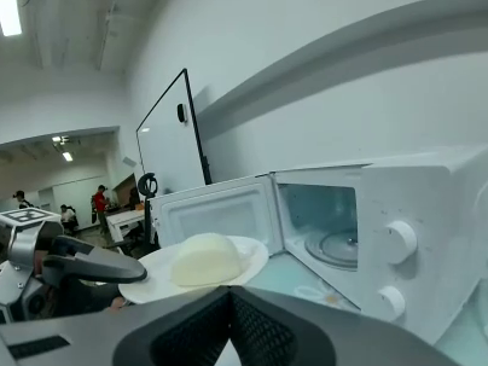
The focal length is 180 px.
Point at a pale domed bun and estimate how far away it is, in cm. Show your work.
Position in the image: (208, 259)
Opposite edges: (172, 263), (238, 255)
Size in pixels = √((238 - 172)² + (263 - 255)²) = 66 px
Real size ≈ 7.1 cm
Distance = focal length × real size / size in pixels = 180 × 7.1 / 66 = 19.4 cm
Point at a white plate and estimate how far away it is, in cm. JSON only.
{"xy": [157, 286], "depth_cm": 17.4}
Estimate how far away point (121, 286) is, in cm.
16.2
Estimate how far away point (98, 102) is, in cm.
240.9
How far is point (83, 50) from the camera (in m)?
1.956
